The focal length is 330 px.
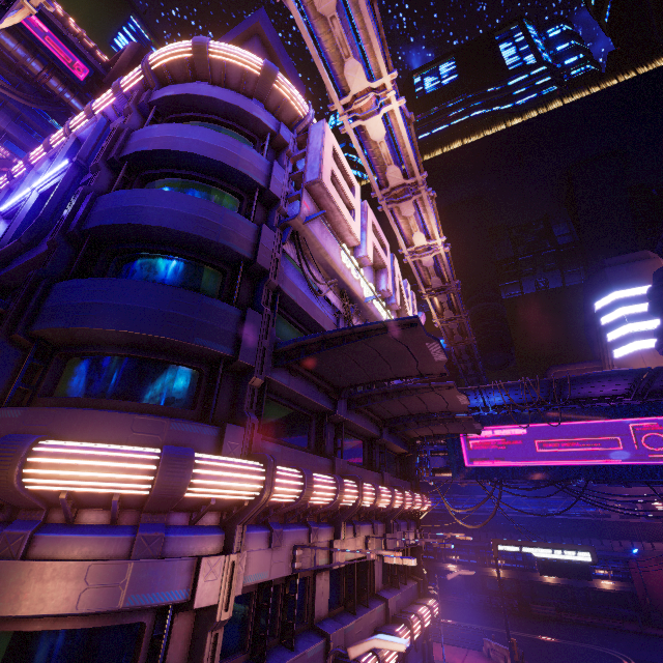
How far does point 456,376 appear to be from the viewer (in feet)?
205

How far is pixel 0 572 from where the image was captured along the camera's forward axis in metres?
5.03

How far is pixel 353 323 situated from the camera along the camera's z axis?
13.9 meters

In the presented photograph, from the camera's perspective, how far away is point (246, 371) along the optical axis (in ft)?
27.7

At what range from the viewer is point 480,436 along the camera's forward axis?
23.7m

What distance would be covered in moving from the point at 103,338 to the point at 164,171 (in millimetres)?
5832

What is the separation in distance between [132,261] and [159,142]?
4005mm

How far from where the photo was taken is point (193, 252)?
354 inches

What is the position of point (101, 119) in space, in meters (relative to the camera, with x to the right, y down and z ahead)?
(-8.23, -7.56, 11.84)

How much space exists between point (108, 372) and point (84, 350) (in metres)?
0.73

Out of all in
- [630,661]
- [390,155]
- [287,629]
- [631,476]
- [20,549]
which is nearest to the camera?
[20,549]

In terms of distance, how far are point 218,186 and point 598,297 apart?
55951 mm

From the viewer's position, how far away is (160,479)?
556 centimetres

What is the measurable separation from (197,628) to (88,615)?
186 centimetres

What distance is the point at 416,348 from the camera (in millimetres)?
9273

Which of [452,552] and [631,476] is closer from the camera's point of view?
[631,476]

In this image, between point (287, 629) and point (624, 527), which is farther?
point (624, 527)

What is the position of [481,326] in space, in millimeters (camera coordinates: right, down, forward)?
(28956, -902, 64125)

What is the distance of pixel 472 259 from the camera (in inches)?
3027

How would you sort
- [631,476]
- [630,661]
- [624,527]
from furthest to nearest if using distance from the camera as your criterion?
[624,527] → [630,661] → [631,476]

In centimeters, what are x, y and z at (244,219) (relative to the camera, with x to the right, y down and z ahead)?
(-255, -331, 977)

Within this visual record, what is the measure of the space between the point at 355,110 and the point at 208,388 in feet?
44.7
